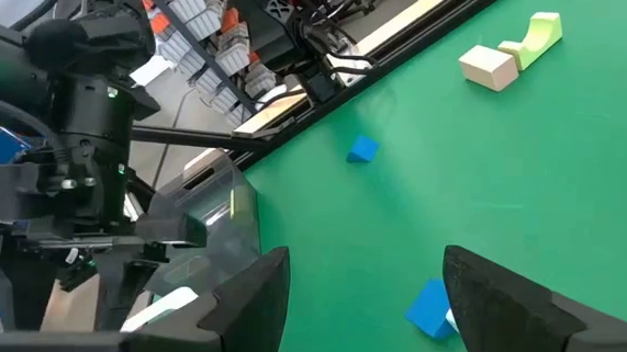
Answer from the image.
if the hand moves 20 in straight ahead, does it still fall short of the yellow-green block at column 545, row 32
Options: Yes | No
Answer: No
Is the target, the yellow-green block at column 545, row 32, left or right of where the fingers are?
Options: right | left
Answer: right
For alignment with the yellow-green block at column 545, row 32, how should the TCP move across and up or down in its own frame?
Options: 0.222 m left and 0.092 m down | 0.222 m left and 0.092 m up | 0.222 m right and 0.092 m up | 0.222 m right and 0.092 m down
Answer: 0.222 m right and 0.092 m up
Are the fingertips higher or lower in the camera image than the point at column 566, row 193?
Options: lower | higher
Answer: lower
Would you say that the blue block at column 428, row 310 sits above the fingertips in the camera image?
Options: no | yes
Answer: no
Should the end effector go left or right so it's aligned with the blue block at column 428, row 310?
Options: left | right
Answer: right
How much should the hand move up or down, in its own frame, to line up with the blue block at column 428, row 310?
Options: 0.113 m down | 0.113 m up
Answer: 0.113 m down
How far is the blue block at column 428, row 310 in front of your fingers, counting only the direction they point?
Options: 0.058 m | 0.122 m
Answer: 0.122 m
